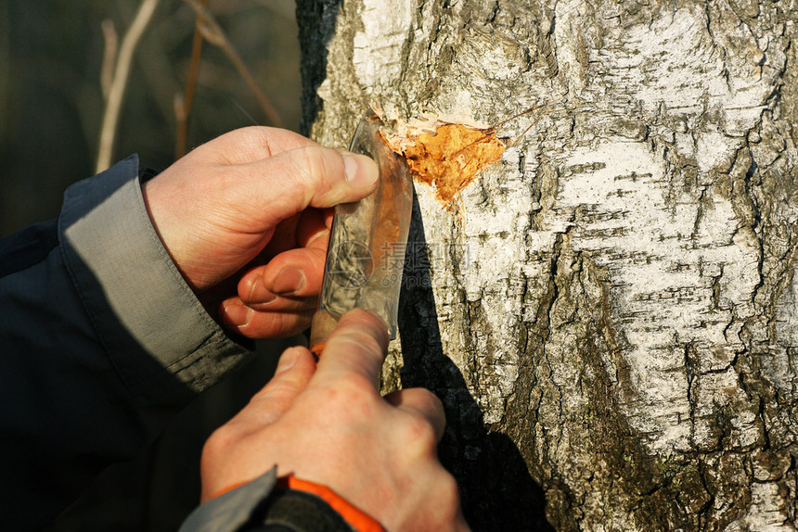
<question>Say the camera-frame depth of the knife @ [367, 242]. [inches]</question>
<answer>around 11.5 inches</answer>
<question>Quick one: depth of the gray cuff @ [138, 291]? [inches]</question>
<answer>around 11.4 inches</answer>
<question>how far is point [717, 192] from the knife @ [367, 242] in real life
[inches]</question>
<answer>around 5.9 inches</answer>
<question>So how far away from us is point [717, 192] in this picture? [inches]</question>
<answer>around 10.2 inches</answer>
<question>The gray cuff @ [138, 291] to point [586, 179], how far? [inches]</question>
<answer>around 8.1 inches</answer>
